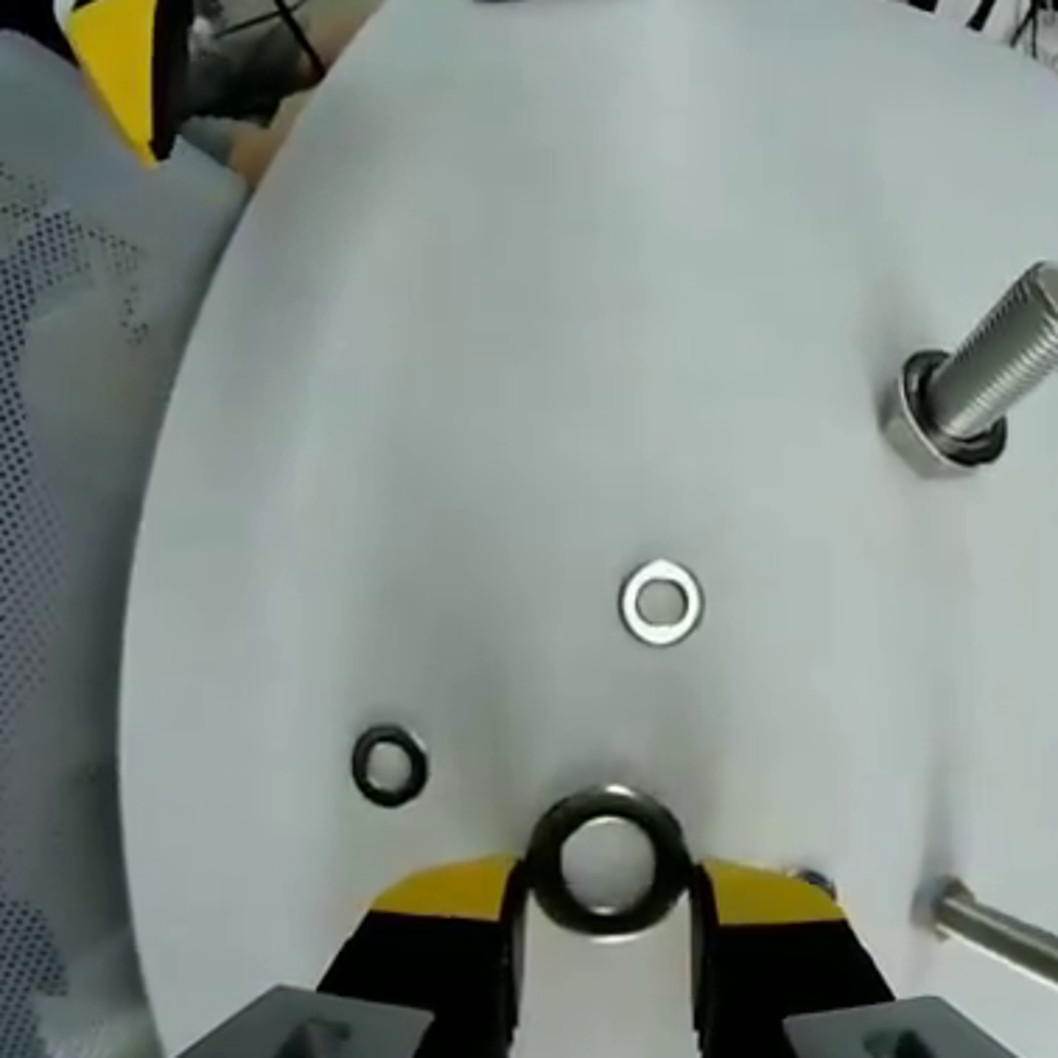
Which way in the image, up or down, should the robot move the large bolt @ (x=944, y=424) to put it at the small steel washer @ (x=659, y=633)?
down
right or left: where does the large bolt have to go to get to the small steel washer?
left
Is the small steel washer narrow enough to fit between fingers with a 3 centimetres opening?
yes
